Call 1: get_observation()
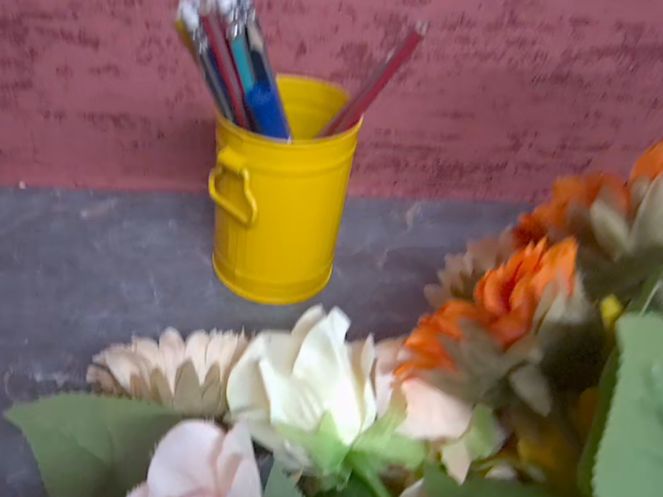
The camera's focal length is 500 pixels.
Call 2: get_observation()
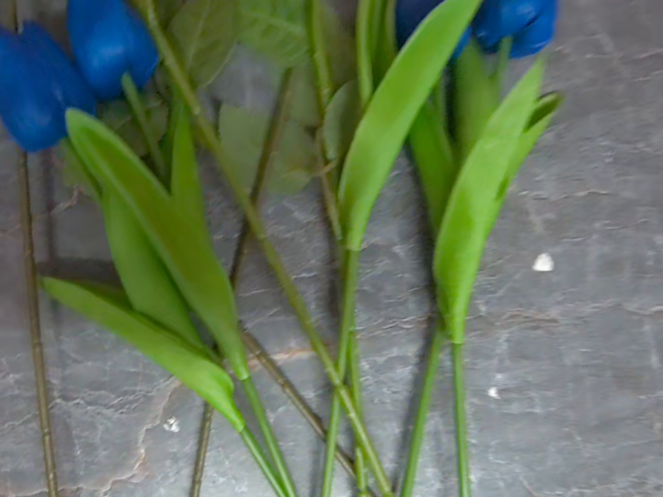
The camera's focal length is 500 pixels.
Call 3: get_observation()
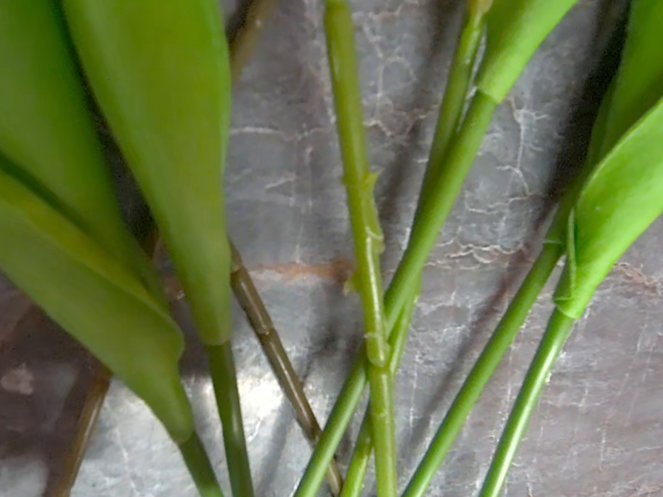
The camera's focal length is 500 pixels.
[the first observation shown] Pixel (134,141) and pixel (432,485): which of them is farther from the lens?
The more distant is pixel (134,141).

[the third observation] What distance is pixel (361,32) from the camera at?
Pixel (361,32) sits about 111 mm away.

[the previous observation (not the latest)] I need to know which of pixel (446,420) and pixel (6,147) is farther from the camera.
Pixel (446,420) is deeper.

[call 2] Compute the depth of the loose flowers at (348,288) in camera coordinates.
It's 227 mm away.

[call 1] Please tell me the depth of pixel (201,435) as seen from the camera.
It's 177 mm away.

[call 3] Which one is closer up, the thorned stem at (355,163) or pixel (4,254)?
Should be pixel (4,254).

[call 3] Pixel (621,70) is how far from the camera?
Somewhere near 131 mm.

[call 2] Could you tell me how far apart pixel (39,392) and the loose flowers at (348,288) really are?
approx 146 mm

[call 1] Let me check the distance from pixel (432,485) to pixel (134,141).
Around 362 mm.

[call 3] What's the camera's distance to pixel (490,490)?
Maybe 154 mm.

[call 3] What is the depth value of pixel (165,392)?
84 mm or so.

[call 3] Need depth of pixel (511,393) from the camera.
Pixel (511,393) sits about 165 mm away.

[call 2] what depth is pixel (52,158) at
214 mm or so.

